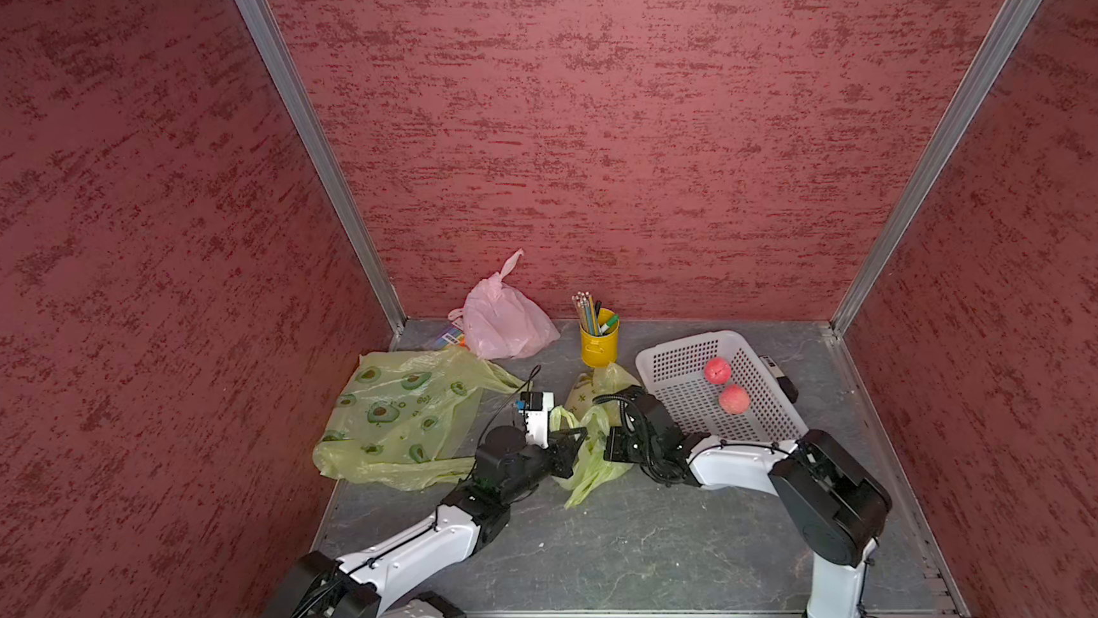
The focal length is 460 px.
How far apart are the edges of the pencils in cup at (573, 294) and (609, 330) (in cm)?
13.6
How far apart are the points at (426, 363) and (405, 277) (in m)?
0.26
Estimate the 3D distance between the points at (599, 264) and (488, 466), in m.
0.64
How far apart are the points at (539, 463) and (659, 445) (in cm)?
19.6
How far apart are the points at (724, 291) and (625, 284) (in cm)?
25.5
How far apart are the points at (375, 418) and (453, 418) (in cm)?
16.0
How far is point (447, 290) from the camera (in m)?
1.19
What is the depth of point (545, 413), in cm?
74.7
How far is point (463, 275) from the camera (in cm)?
115.3
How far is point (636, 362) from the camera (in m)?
1.02
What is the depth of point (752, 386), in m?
1.03
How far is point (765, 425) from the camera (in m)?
1.00
